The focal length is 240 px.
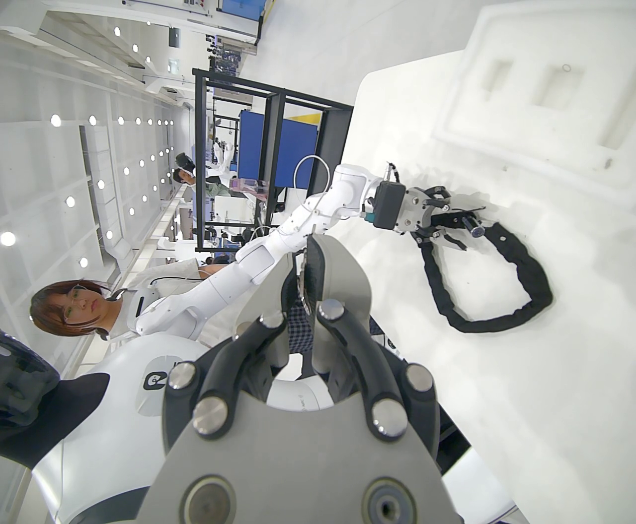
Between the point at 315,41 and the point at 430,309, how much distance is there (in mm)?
3119

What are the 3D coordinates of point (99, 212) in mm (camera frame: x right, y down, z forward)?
(-3719, -737, 4109)

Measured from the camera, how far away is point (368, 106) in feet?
2.190

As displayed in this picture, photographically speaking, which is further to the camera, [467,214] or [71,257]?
[71,257]

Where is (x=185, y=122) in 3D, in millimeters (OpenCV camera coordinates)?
(-2971, -3169, 5648)

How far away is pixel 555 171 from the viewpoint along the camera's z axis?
0.258 metres

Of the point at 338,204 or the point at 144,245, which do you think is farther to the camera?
the point at 144,245

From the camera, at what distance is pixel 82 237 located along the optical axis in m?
3.535

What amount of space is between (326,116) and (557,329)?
1.359 metres

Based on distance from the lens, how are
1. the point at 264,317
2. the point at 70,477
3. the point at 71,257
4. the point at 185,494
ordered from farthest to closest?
the point at 71,257 > the point at 70,477 > the point at 264,317 > the point at 185,494

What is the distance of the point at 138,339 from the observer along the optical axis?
1.411 feet

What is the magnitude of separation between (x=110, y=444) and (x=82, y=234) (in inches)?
183.03

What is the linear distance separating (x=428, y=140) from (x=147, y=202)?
20.815ft

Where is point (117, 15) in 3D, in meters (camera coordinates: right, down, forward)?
(-2.923, -3.682, 3.248)

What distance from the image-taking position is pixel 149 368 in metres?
0.360

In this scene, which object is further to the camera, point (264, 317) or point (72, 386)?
point (72, 386)

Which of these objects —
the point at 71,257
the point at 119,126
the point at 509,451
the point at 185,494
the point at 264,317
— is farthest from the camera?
the point at 119,126

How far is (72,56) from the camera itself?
2.911 m

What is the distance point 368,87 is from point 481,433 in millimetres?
841

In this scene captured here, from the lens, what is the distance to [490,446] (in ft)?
1.139

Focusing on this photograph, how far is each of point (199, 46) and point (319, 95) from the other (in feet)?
17.361

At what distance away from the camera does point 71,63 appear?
3.067 meters

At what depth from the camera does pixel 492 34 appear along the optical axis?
32.0 cm
